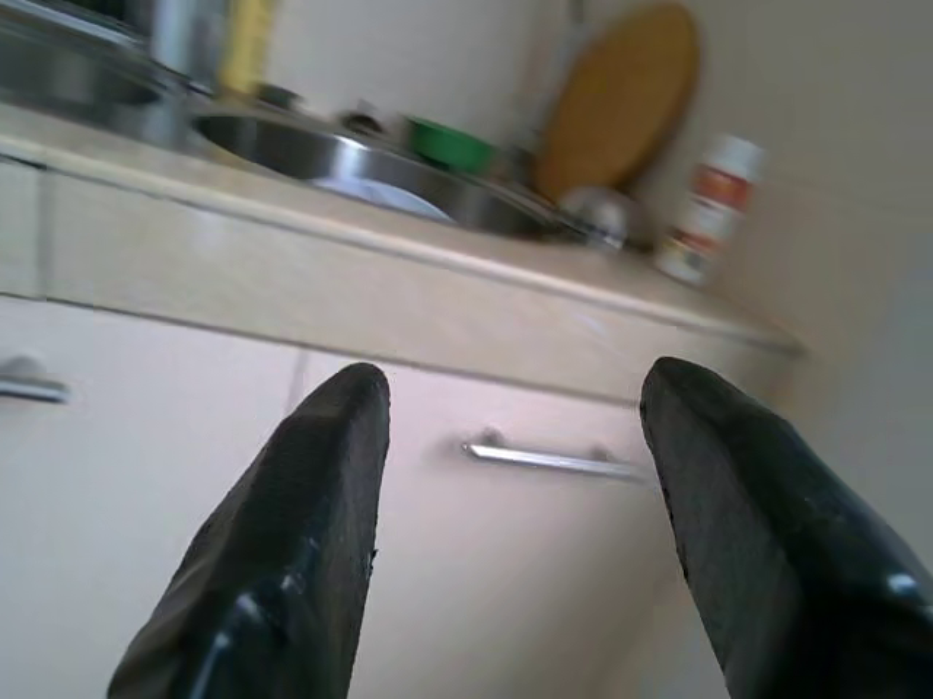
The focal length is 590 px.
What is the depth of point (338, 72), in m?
0.851
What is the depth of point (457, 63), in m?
0.878
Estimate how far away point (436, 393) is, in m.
0.430
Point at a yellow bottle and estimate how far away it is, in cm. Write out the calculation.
Location: (241, 72)
Opposite edges: (226, 43), (266, 49)
Span in pixels = sqrt((266 - 226)^2 + (49 - 43)^2) = 40 px
Real span: about 5.2 cm
Depth = focal length * real span / span in pixels = 590 * 5.2 / 40 = 76.7 cm
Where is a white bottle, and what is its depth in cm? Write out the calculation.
Location: (710, 211)
Opposite edges: (687, 198), (738, 222)
Span in pixels = sqrt((738 - 687)^2 + (222 - 198)^2) = 56 px
Real span: about 5.3 cm
Depth = focal length * real span / span in pixels = 590 * 5.3 / 56 = 55.8 cm
